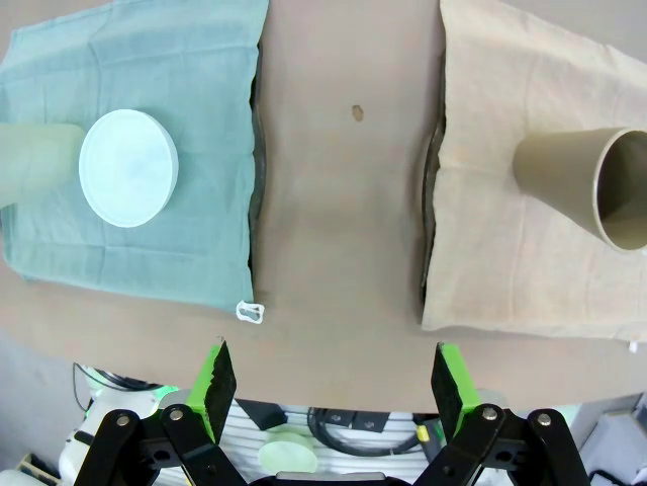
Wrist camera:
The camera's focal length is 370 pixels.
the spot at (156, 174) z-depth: 12.2 in.
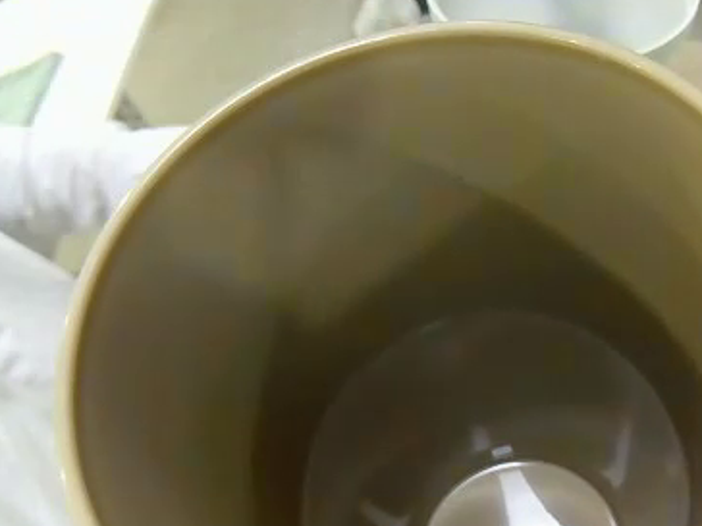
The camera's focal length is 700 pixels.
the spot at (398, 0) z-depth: 75.8 in.
